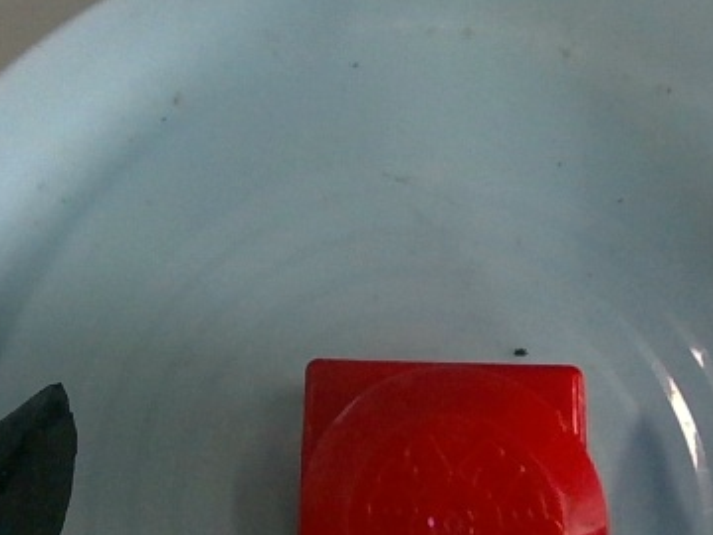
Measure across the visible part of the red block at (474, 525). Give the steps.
True span ≈ 3.0 cm
Edges: (300, 521), (607, 529)
Span in the image = sqrt((607 - 300)^2 + (529 - 521)^2) = 307 px
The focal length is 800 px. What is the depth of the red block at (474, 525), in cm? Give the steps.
Distance from the camera = focal length * true span / span in the image = 800 * 3.0 / 307 = 7.8 cm
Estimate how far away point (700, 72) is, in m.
0.13
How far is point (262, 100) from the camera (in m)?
0.14
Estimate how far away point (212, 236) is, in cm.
13.4
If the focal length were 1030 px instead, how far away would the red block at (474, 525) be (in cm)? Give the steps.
Distance from the camera = focal length * true span / span in the image = 1030 * 3.0 / 307 = 10.1 cm
